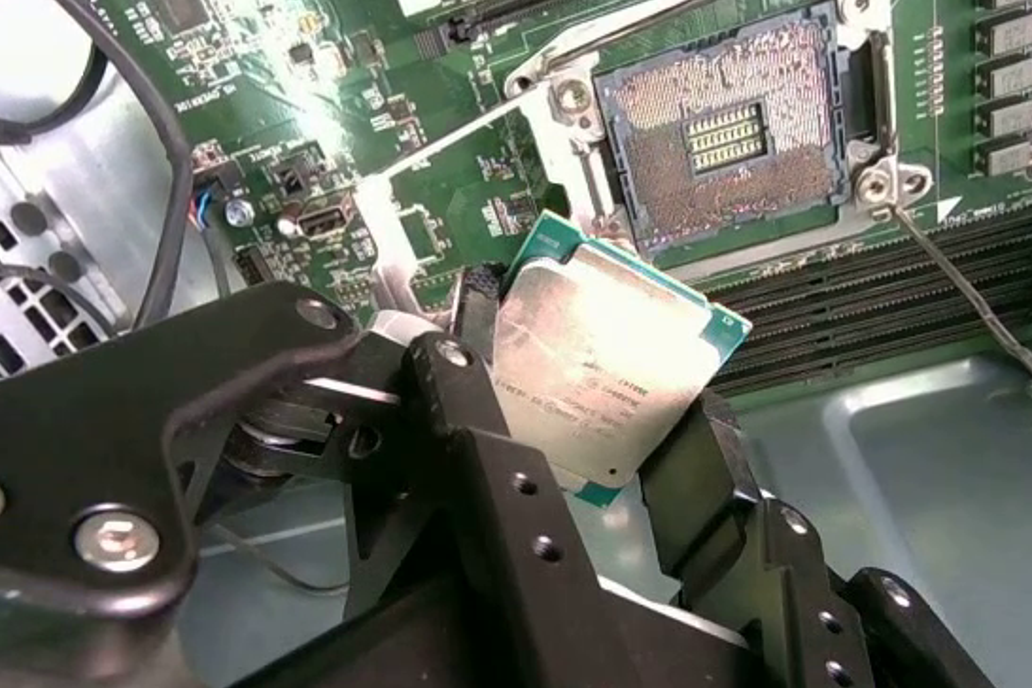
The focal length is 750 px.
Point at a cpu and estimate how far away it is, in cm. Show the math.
Location: (605, 361)
Edges: (497, 310), (679, 417)
Size in pixels = sqrt((679 - 497)^2 + (417 - 310)^2) = 211 px
Physical size: about 4.2 cm
Distance = focal length * physical size / size in pixels = 750 * 4.2 / 211 = 14.9 cm
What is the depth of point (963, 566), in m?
0.186
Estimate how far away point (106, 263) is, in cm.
23.8
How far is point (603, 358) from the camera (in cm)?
14.3
